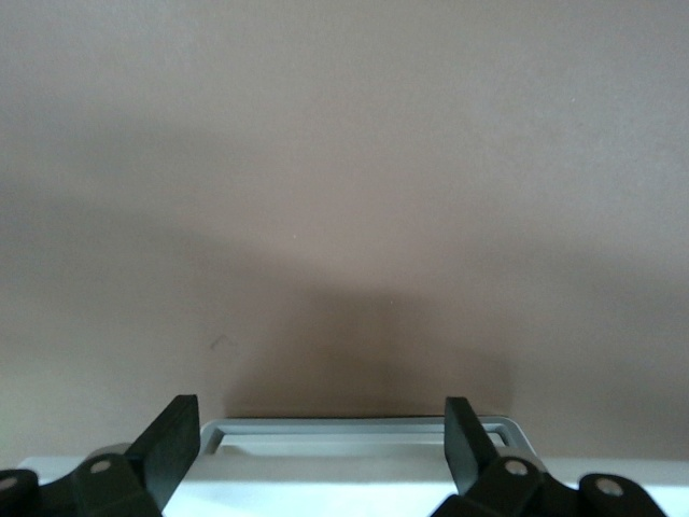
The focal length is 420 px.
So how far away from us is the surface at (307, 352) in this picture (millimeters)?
369 mm
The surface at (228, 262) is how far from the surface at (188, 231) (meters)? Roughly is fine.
0.04 m
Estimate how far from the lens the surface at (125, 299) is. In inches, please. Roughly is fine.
14 in
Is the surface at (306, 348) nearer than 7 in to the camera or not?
no
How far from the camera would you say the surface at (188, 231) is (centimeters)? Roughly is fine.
34 cm
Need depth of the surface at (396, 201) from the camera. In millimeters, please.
326 mm
